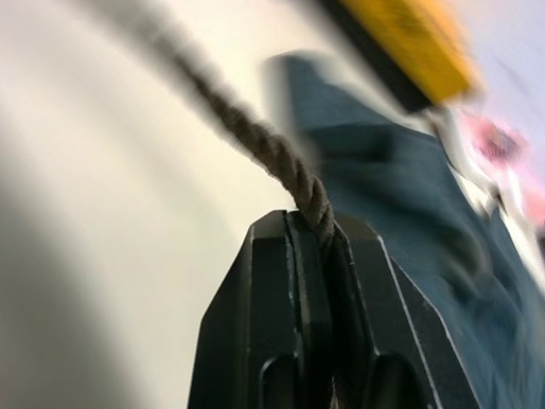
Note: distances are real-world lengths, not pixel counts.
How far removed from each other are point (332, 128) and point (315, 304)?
209mm

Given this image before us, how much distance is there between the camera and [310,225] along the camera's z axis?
76 mm

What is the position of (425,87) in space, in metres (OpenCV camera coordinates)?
(0.166, -0.127, 0.445)

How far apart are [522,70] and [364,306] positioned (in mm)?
654

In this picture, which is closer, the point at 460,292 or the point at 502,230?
the point at 460,292

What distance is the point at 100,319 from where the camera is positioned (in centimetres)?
12.3

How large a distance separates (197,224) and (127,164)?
33 millimetres

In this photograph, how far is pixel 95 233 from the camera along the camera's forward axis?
0.133 m

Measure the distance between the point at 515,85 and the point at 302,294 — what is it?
0.662 meters

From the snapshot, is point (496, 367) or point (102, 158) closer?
point (102, 158)

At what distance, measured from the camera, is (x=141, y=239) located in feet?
0.468

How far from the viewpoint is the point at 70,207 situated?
0.132 m

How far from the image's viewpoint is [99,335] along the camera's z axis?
12.0 cm

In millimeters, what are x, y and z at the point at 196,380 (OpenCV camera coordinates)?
(-10, 24, 58)

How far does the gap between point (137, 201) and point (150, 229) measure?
0.035ft

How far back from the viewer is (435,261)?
0.276 m

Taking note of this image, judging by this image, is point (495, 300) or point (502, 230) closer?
point (495, 300)

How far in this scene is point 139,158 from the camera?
154 mm

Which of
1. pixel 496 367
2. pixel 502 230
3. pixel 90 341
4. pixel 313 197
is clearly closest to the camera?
pixel 313 197

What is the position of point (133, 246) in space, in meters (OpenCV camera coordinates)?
(-0.046, 0.014, 0.140)

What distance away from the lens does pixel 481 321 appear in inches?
11.48

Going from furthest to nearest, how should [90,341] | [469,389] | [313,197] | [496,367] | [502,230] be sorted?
[502,230]
[496,367]
[90,341]
[313,197]
[469,389]
